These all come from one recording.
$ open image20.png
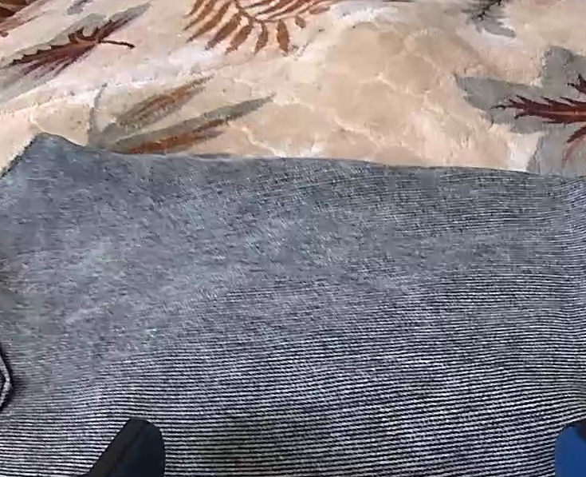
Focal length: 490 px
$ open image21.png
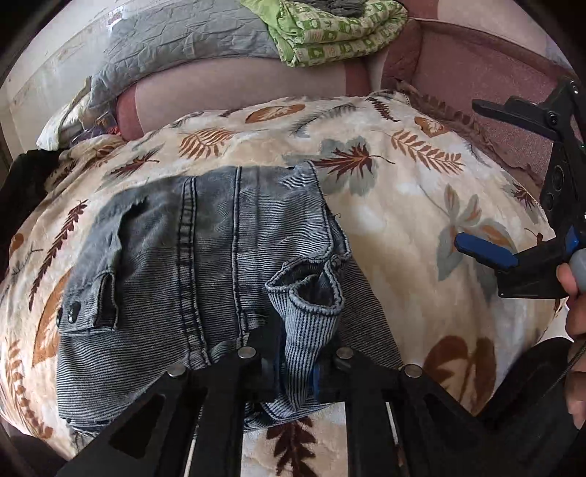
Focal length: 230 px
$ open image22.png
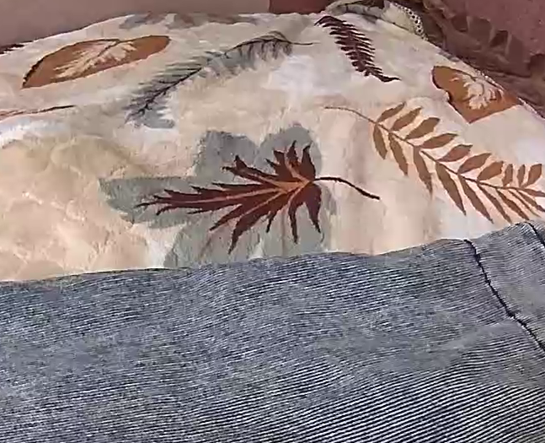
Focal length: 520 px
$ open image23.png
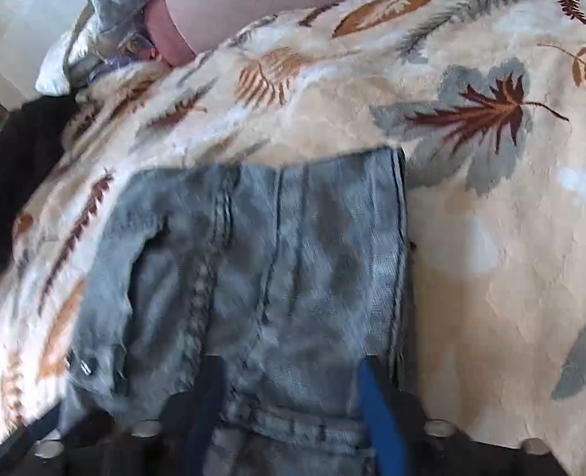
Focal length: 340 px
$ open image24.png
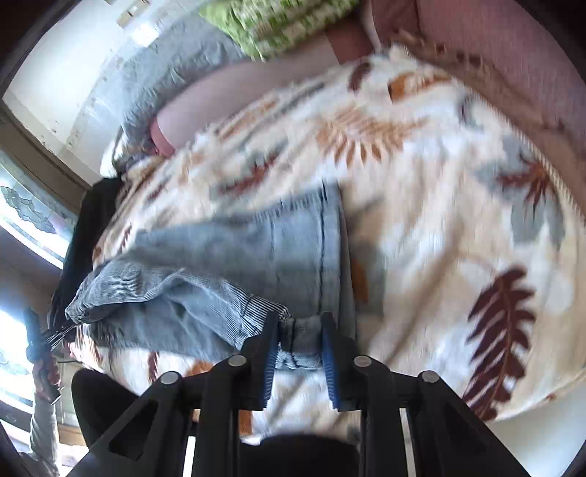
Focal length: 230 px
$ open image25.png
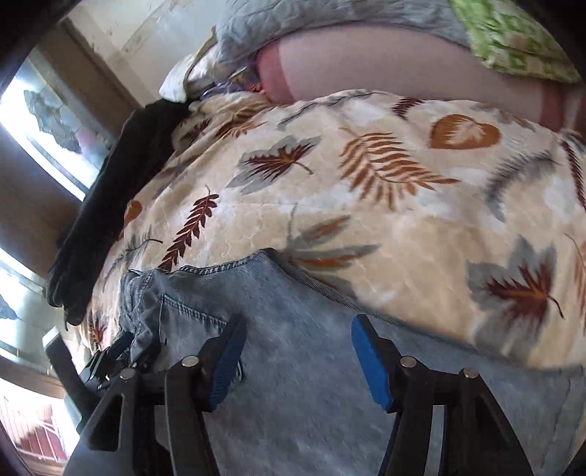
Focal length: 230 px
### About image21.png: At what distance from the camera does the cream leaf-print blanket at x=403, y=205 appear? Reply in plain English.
Maybe 21 cm.

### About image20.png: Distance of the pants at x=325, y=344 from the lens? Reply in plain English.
Estimated at 13 cm.

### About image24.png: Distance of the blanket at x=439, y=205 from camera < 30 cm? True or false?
true

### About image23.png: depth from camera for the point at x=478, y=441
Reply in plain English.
11 cm from the camera.

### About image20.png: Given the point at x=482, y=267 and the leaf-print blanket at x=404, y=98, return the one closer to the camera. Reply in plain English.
Pretty sure it's the point at x=482, y=267.

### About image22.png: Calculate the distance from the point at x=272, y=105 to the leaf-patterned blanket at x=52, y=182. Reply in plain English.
roughly 18 cm

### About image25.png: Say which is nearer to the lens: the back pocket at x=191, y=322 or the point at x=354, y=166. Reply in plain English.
The back pocket at x=191, y=322 is nearer the lens.

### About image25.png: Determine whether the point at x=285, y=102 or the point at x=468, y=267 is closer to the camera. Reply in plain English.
I'd say the point at x=468, y=267.

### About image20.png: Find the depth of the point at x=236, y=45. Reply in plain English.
Roughly 30 cm.

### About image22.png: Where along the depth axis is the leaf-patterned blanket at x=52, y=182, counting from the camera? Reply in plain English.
25 cm.

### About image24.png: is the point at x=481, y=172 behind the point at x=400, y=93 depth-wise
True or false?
false

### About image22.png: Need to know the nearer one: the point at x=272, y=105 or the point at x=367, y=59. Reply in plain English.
The point at x=272, y=105, it seems.

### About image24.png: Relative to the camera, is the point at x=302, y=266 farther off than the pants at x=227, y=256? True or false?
false

